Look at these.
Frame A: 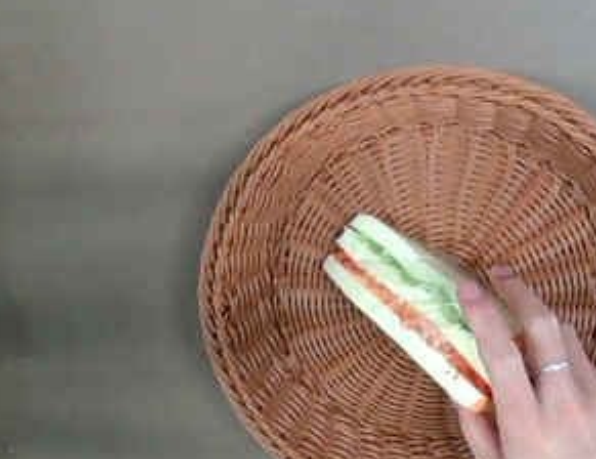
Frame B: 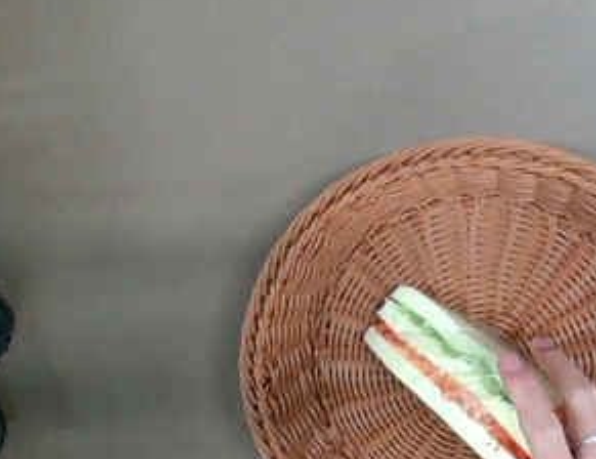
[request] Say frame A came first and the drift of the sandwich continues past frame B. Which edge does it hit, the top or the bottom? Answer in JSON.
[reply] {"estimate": "the bottom"}
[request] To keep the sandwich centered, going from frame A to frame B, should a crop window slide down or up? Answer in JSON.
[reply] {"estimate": "down"}
